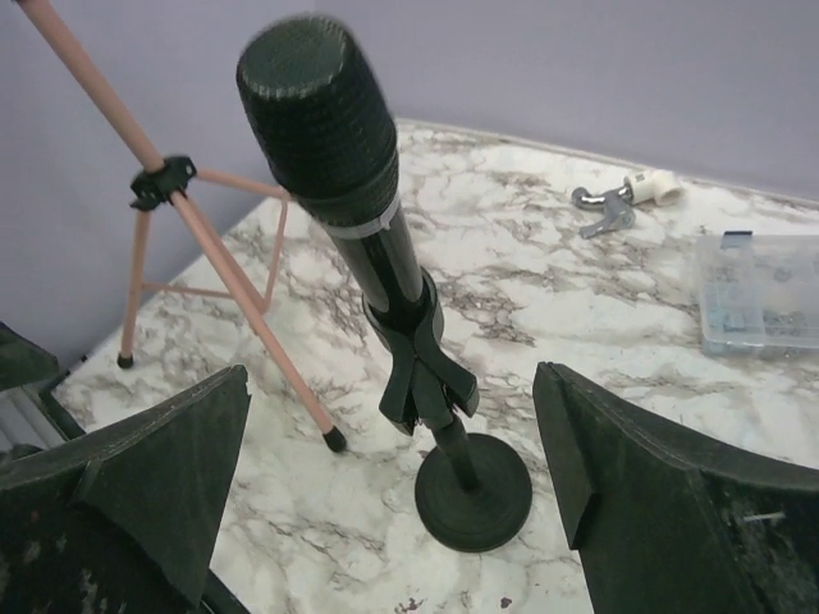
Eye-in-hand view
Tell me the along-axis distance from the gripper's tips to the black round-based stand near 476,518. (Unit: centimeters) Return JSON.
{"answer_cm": 6.5}
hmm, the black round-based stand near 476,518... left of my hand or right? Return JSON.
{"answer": "right"}
